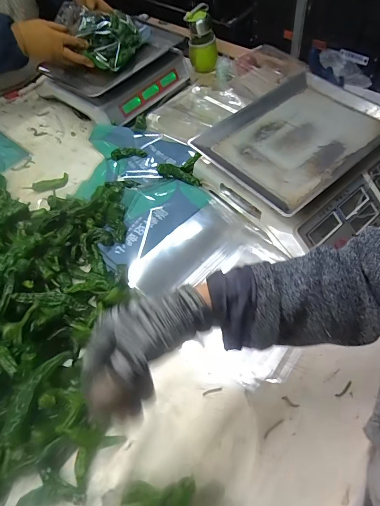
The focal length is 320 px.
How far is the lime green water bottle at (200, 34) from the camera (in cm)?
91.3
